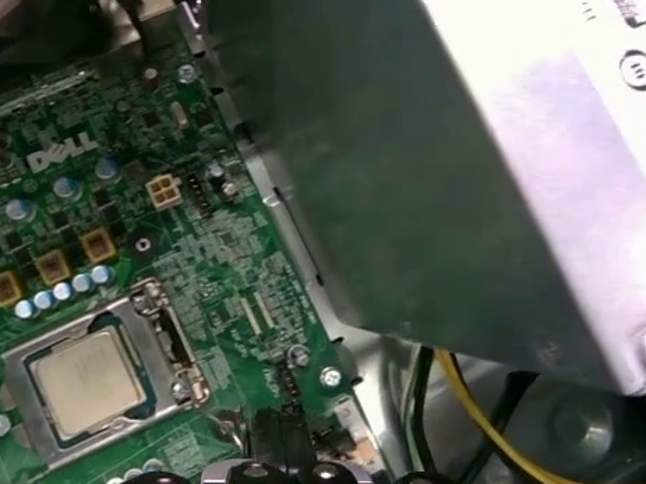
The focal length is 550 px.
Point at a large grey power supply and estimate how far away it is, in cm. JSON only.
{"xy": [451, 49], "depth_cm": 8.2}
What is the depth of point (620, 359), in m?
0.077
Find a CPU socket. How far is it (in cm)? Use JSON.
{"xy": [108, 374], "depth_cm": 19.9}
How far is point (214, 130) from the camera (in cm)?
22.3
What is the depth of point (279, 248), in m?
0.218
